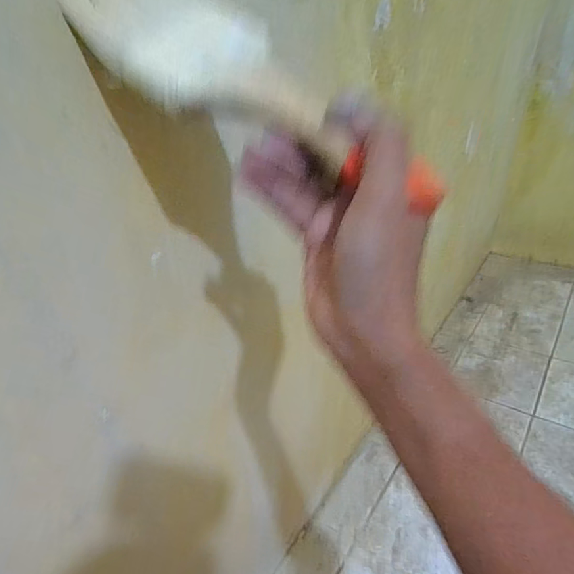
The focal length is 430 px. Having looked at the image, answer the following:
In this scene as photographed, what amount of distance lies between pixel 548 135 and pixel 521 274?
0.433 metres

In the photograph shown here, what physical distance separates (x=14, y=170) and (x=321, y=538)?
2.510ft

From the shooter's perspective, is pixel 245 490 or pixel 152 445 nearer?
pixel 152 445

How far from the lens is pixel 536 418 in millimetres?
972

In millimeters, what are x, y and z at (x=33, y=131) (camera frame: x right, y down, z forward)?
(-131, -79, 218)

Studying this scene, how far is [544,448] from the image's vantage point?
91.6 cm

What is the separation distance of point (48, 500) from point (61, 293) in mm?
146

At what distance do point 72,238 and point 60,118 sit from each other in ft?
0.213

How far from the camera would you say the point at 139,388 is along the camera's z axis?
0.328 m

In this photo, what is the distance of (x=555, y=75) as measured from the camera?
1392mm

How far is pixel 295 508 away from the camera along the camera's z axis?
71.6cm

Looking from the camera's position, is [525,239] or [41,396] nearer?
[41,396]

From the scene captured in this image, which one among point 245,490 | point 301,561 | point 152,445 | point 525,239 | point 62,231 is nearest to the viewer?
point 62,231

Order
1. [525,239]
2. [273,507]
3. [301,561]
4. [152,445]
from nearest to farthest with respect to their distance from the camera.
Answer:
1. [152,445]
2. [273,507]
3. [301,561]
4. [525,239]

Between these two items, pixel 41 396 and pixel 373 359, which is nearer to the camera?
pixel 373 359

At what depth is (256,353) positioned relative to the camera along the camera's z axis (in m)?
0.466

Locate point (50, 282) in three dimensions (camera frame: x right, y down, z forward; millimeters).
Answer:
(-140, -2, 245)

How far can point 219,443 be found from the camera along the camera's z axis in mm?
452

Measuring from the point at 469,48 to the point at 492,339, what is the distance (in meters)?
0.749

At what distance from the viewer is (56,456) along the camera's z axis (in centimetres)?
27.2

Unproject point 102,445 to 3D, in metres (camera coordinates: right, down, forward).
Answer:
(-0.140, 0.120, 0.306)

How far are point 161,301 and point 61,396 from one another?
0.099 meters

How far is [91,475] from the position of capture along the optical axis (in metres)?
0.303
